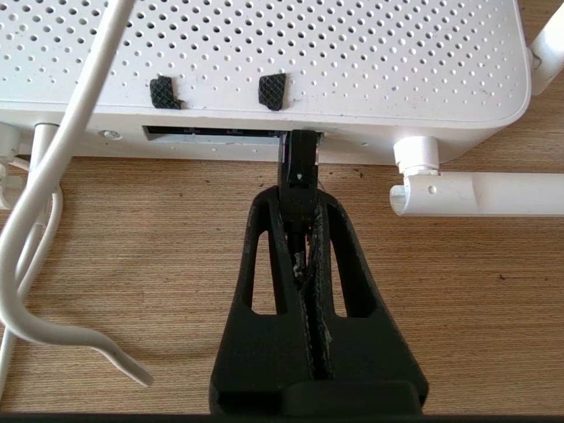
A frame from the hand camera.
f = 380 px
(1) How far off is the router at (214, 53) from whoever took this picture, in cm? A rough figure will do.
Solution: 11
(2) Is the surface at (352, 44) located more distant from the camera compared to the surface at (385, 192)?
Solution: No.
(3) Camera-wise, the surface at (487, 292) or the surface at (220, 42), which is closer?
Solution: surface at (220, 42)
(4) What depth does the camera see the surface at (262, 112) at, in cm? A rough figure will do.
Solution: 11
(5) what depth is the surface at (482, 69) at
[cm] A rough figure will do.
Solution: 12
(6) Between the router at (214, 53) and the surface at (262, 112), how far is it, in cm? A rough figure will do.
Solution: 2
(7) How far is the surface at (482, 69) to the surface at (487, 292), in cm? A rough figure will do.
Solution: 8
